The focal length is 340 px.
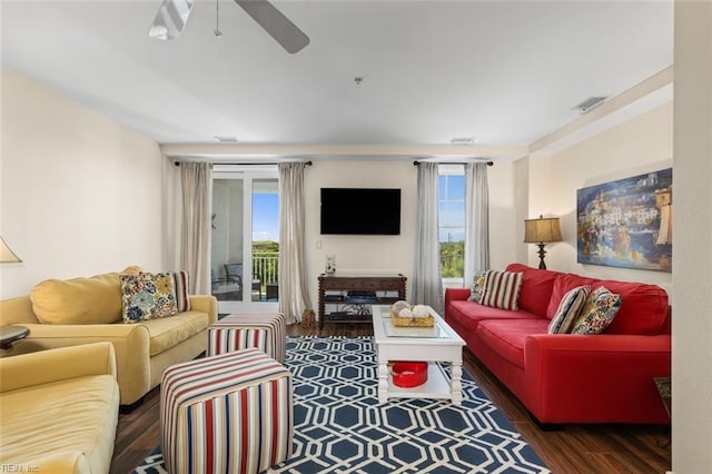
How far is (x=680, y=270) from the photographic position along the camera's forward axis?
1354mm

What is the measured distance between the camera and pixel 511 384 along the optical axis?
251 cm

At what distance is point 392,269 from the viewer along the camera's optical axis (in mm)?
4941

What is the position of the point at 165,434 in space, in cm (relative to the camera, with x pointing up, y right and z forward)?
(-98, -95, 170)

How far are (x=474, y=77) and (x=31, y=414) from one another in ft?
10.7

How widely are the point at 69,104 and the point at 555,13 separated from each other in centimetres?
389

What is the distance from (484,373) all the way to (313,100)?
9.54 feet

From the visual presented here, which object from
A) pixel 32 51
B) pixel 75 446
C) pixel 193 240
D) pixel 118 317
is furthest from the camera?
pixel 193 240

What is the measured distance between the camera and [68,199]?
3086mm

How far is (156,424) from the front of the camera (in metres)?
2.23

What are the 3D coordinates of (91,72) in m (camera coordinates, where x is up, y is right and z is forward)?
(1.24, -2.00, 2.59)

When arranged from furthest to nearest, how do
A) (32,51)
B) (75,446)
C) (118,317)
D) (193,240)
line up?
1. (193,240)
2. (118,317)
3. (32,51)
4. (75,446)

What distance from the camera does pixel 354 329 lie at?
444cm

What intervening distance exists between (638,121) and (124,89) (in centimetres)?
449

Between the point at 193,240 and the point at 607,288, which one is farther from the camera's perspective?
the point at 193,240

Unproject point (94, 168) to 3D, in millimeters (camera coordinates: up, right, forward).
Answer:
(682, -2610, 3402)

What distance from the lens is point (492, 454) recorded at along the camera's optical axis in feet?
6.25

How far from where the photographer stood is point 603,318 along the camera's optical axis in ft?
7.32

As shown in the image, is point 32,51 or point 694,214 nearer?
point 694,214

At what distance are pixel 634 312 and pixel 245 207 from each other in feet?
15.2

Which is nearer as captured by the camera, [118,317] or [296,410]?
[296,410]

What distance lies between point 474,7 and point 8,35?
2.80m

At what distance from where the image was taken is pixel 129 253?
3.99 metres
